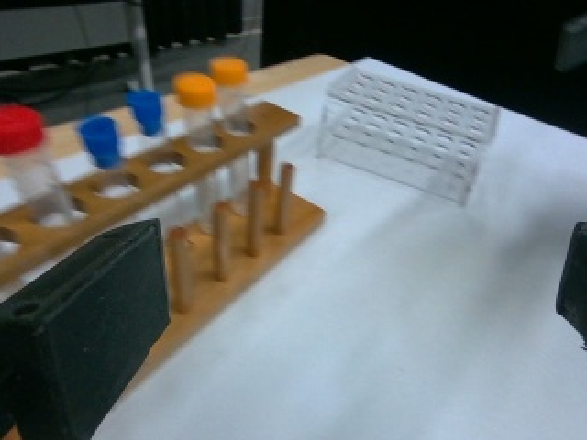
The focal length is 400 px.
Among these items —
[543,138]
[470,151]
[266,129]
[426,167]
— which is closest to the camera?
[266,129]

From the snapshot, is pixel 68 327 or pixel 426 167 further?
pixel 426 167

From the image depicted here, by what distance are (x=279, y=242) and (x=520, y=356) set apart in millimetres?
176

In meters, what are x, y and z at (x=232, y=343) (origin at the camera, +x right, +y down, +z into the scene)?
(-0.036, 0.073, 0.238)

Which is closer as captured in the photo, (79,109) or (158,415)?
(158,415)

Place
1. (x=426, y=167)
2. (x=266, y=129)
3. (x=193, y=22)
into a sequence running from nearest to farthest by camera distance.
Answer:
(x=266, y=129) → (x=426, y=167) → (x=193, y=22)

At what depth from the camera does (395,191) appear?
14.79 inches

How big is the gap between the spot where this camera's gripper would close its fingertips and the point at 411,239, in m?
0.23

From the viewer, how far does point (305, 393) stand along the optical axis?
21.8cm

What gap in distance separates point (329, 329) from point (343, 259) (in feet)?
0.21

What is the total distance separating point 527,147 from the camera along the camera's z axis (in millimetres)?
474

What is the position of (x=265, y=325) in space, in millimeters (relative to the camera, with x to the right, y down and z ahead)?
(-17, 66, 249)

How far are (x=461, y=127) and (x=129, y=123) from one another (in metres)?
0.36

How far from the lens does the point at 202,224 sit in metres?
0.28

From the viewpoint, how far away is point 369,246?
31.3 centimetres

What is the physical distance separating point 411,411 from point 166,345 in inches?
5.45

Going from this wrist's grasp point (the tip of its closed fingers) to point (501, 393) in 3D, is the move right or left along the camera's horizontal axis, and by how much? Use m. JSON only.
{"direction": "right", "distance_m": 0.103}

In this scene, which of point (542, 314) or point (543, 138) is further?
point (543, 138)

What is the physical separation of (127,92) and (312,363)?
1915 mm

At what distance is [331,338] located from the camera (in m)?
0.24

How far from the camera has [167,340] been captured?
221 mm

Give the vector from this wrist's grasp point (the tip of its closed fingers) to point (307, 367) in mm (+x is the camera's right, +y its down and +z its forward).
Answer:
(-11, 79, 118)

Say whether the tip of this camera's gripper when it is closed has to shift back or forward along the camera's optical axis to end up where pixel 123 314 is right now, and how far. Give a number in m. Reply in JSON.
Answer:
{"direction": "back", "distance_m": 0.036}

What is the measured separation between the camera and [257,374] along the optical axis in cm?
22.4

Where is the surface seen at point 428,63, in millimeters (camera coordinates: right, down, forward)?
(402, -467, 1154)

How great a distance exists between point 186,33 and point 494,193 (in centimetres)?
234.4

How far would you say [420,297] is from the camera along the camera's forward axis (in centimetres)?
27.6
